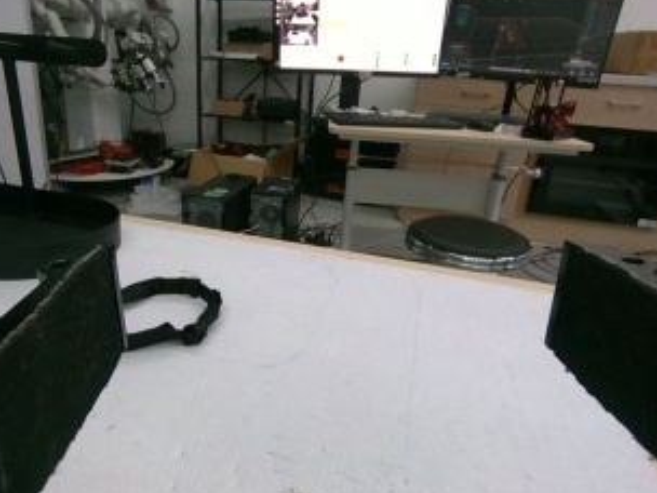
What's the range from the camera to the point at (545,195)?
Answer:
around 2.62 m
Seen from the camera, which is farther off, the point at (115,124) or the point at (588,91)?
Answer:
the point at (115,124)
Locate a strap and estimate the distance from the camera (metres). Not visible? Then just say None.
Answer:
(173,310), 0.35 m
